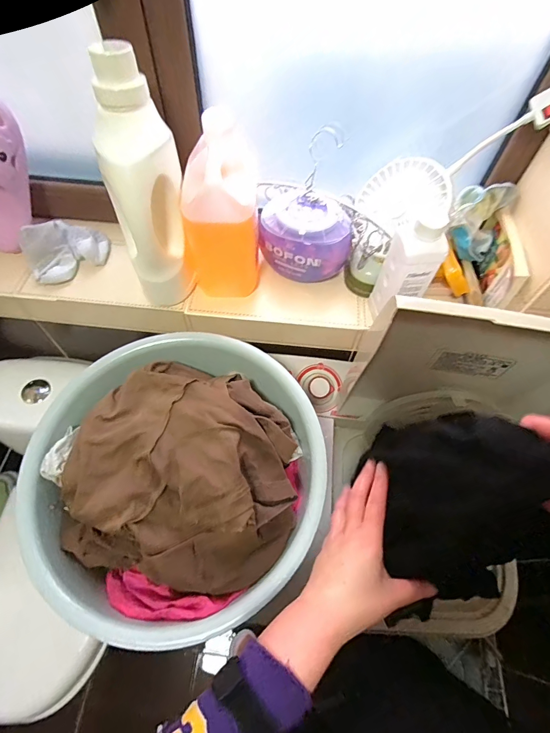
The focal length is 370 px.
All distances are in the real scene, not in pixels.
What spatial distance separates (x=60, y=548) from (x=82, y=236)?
0.525 meters

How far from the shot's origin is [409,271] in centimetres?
51.8

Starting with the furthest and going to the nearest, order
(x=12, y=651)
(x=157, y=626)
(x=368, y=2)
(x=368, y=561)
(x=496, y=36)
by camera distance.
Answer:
1. (x=12, y=651)
2. (x=368, y=2)
3. (x=496, y=36)
4. (x=157, y=626)
5. (x=368, y=561)

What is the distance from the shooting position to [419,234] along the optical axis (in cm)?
48.6

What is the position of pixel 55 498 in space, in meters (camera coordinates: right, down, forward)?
(-0.292, 0.176, 0.489)

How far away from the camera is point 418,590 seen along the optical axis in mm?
354

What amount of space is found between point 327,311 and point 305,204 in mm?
194

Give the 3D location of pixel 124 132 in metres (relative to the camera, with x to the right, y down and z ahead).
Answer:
(-0.186, -0.289, 0.454)

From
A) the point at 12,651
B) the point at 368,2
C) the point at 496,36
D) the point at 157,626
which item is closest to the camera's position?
the point at 157,626

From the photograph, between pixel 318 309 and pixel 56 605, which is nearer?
pixel 56 605

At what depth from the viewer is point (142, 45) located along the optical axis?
0.477m

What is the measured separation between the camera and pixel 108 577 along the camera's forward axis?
0.471 meters

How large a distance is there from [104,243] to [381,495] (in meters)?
0.638

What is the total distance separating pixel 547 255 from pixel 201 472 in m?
0.542

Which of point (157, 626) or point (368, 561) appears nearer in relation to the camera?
point (368, 561)

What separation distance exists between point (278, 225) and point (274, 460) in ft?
1.220

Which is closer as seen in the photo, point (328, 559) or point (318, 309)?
point (328, 559)

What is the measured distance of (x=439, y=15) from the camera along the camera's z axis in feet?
2.023

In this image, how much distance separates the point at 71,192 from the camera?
2.331 feet

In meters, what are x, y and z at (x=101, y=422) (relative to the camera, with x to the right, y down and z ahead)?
(-0.218, 0.071, 0.464)

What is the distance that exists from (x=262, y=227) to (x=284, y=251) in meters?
0.054

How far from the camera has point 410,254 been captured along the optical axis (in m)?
0.490

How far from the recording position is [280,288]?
27.73 inches
